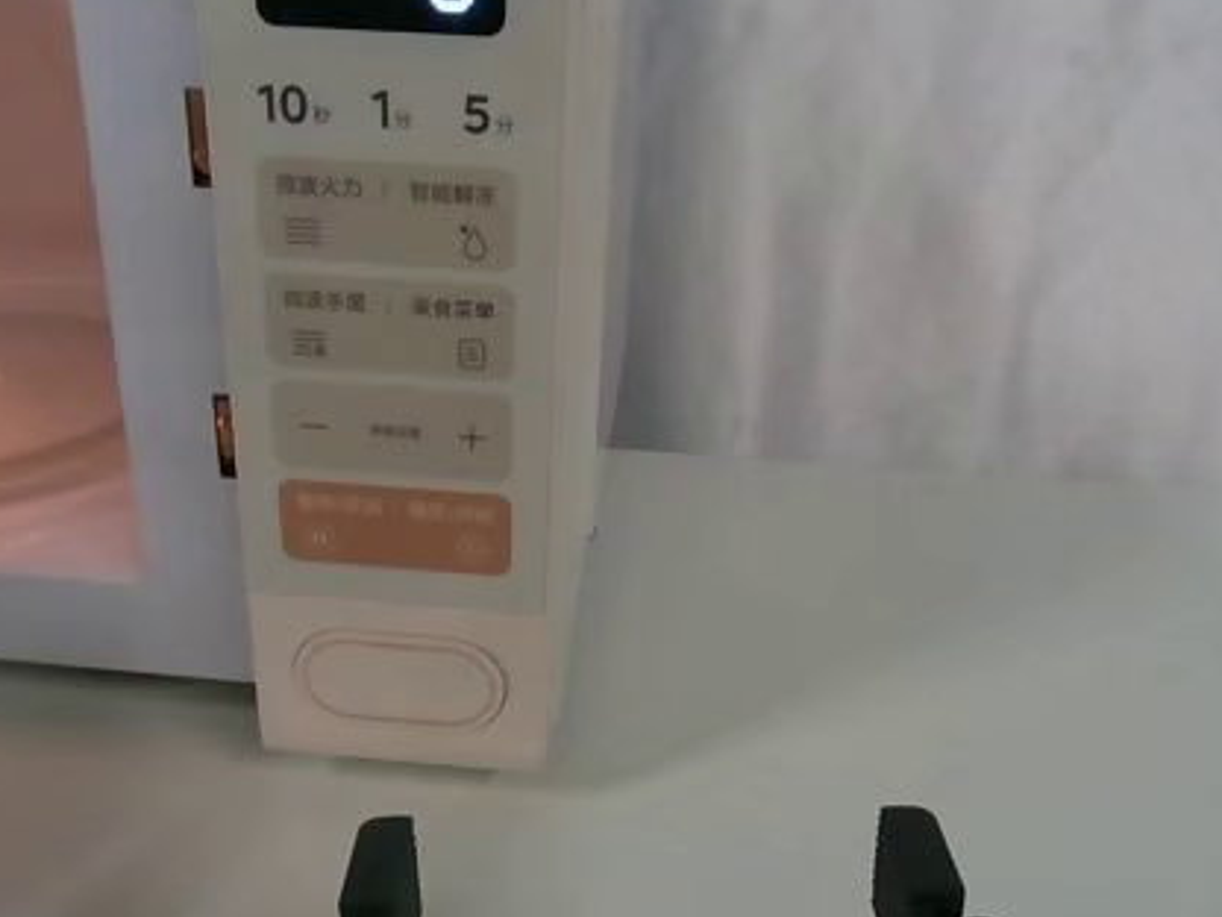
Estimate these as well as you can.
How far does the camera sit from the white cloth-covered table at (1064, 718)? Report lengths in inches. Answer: 14.9 in
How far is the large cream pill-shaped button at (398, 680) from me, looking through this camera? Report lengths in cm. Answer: 30.8 cm
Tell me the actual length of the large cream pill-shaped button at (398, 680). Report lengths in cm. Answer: 5.8 cm
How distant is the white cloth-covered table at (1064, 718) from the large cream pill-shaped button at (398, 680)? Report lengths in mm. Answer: 219 mm
